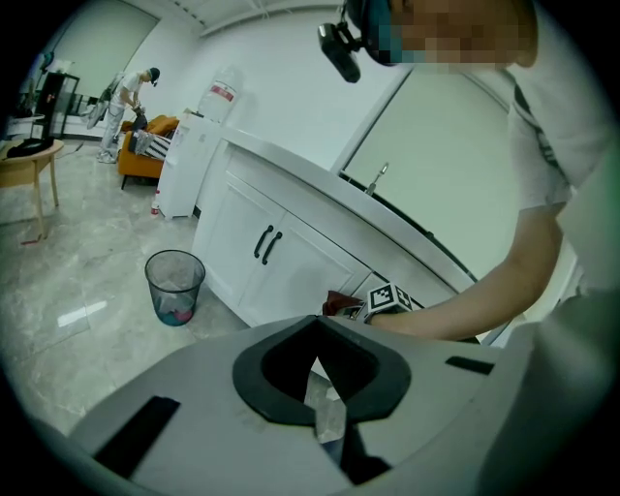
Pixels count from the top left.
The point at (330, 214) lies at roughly 14.9 inches from the camera.
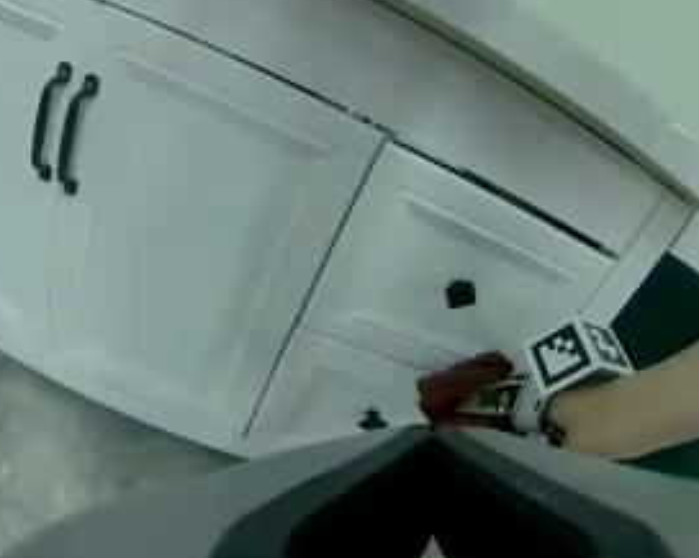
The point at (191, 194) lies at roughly 14.5 inches from the camera.
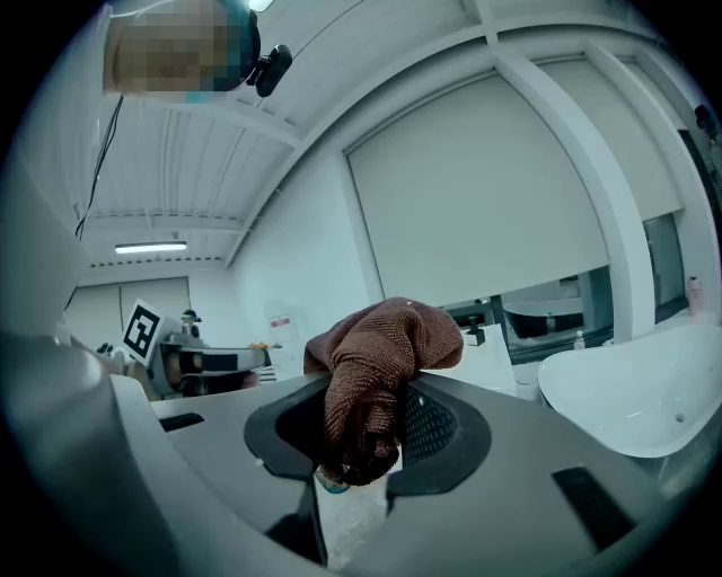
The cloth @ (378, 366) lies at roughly 3.1 inches from the camera.
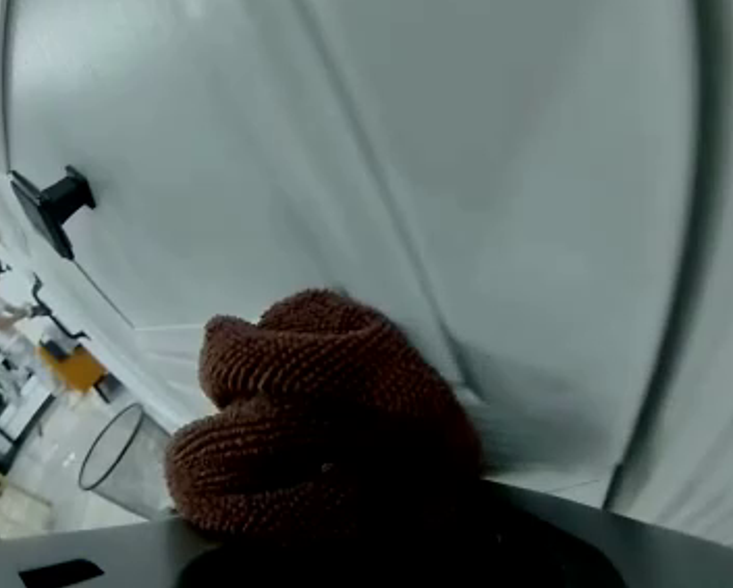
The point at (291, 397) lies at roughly 2.8 inches from the camera.
